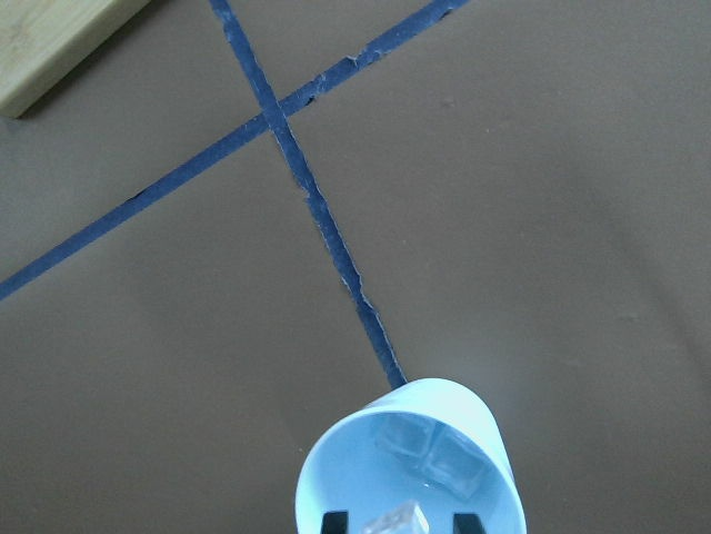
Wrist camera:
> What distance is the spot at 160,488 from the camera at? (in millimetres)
299 millimetres
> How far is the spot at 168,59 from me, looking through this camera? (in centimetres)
29 centimetres
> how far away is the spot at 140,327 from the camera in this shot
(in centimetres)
30 centimetres
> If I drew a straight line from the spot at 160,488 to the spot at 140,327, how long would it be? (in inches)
4 inches
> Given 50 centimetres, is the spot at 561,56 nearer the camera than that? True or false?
True
